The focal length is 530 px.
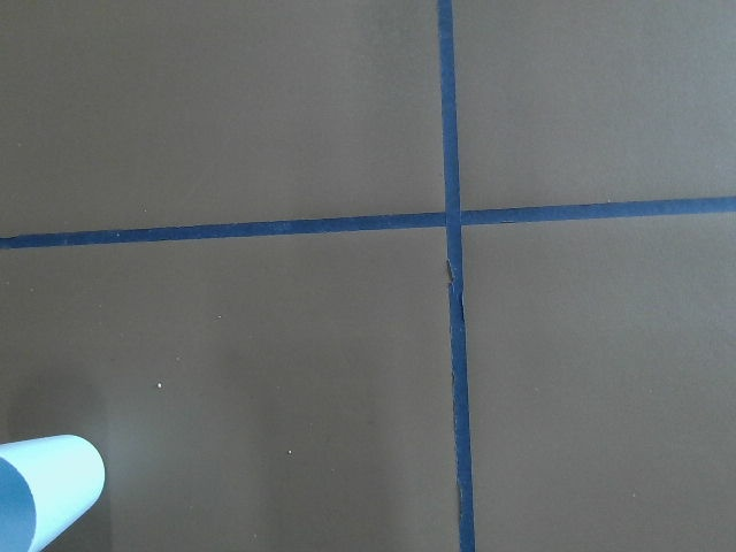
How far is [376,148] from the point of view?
14.85 inches

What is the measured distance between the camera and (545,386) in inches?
14.06

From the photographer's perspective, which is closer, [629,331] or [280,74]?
[629,331]

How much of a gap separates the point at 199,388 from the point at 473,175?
24.5 cm

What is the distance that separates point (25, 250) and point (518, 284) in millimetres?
363

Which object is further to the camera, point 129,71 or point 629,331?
point 129,71

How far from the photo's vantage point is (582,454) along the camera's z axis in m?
0.35

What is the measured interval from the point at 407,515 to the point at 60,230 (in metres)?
0.33

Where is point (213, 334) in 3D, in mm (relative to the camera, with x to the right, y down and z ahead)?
(-112, 43, 382)

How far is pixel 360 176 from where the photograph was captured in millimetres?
377

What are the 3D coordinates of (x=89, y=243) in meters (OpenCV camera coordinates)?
(-0.209, -0.023, 0.395)

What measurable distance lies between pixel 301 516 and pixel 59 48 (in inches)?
15.47

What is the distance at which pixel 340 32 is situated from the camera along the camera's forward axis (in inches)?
15.12

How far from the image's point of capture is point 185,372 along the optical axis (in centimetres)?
38.3

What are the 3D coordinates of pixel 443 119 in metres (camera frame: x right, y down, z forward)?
(0.052, -0.109, 0.373)

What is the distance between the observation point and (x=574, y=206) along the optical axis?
36.1 cm

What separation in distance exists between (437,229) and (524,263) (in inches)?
2.51

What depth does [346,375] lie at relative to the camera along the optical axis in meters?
0.37

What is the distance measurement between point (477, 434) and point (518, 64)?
0.840 feet

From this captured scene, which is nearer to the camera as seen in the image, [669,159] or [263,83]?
[669,159]

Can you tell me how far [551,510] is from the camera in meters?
0.35
